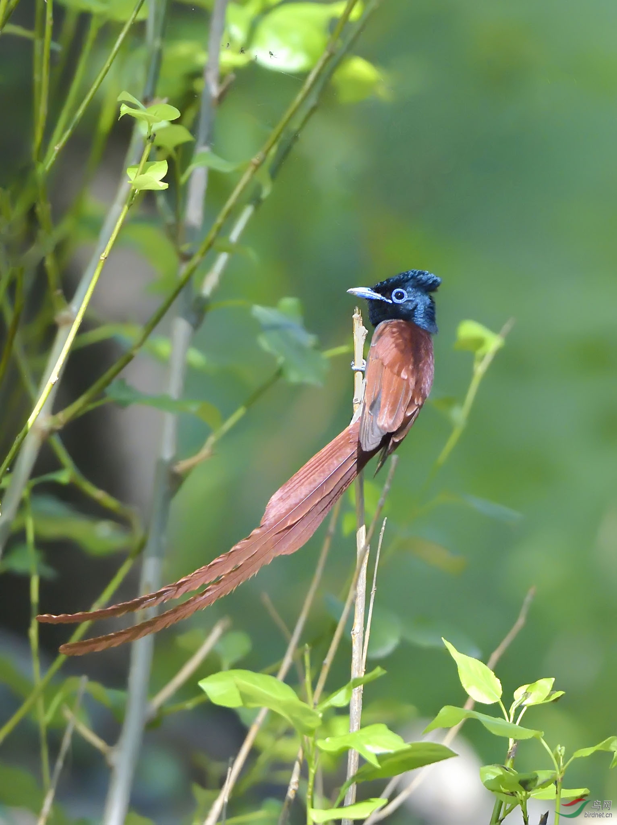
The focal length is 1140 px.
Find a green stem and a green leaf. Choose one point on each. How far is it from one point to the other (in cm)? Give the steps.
Green stem: at (35, 642), depth ≈ 88.3 cm
Green leaf: at (260, 696), depth ≈ 61.4 cm
Difference in the image plane ≈ 18.7 cm
Depth difference = 88.3 − 61.4 = 26.9 cm
Distance = √(difference in the image plane² + depth difference²) = √(18.7² + 26.9²) = 32.8 cm
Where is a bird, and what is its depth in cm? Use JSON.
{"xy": [321, 473], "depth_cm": 71.1}
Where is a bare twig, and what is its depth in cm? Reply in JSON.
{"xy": [364, 562], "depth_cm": 67.3}
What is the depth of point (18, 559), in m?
0.93
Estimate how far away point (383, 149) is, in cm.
97.3
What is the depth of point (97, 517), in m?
1.00
